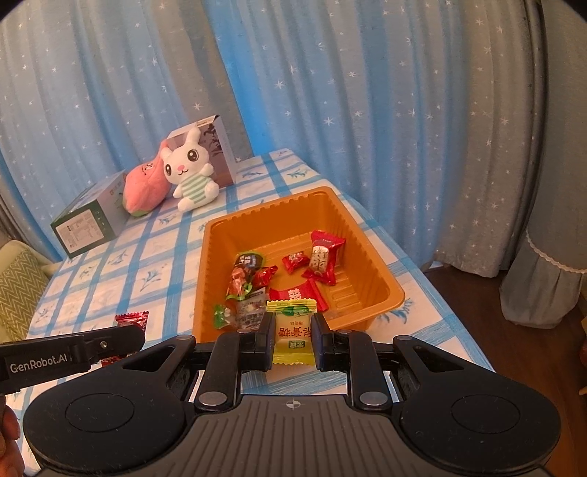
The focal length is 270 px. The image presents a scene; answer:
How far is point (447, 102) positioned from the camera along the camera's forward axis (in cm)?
74.6

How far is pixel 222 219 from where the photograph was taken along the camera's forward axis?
44.5 cm

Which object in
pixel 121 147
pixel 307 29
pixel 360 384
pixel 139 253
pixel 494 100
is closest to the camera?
pixel 360 384

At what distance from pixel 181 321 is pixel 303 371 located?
0.203m

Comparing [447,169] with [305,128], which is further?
[447,169]

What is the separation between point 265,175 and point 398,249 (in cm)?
44.4

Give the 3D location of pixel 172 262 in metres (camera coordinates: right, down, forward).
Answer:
(-0.232, 0.016, 0.498)

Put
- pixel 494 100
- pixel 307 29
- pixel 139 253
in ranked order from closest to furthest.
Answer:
pixel 139 253 < pixel 307 29 < pixel 494 100

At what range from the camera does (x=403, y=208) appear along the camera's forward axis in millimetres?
1042

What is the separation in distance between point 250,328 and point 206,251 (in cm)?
13.8

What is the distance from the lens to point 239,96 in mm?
783

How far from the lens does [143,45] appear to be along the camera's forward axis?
63.6cm

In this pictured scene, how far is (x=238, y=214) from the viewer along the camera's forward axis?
448 mm

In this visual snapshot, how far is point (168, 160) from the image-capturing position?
60.2 cm

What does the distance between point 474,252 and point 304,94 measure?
1.052 m

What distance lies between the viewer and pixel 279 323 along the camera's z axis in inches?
5.59

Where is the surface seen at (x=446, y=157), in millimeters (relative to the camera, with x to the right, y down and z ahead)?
(585, -370, 884)

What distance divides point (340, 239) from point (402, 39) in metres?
0.776

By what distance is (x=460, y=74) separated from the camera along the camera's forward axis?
67.5cm

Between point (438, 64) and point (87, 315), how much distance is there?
119.8 cm

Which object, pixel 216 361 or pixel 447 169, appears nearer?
pixel 216 361

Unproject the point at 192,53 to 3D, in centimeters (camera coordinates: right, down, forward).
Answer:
(-30.1, -60.3, 62.0)

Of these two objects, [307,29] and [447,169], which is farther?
[447,169]
